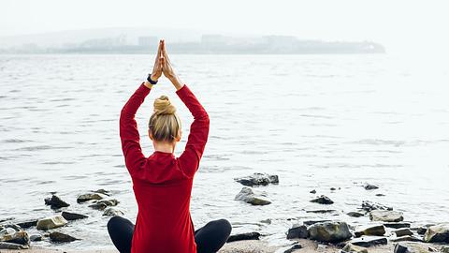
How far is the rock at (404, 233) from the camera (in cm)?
864.8
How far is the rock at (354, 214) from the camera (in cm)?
1013.3
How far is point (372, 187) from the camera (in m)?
12.672
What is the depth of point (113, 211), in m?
10.336
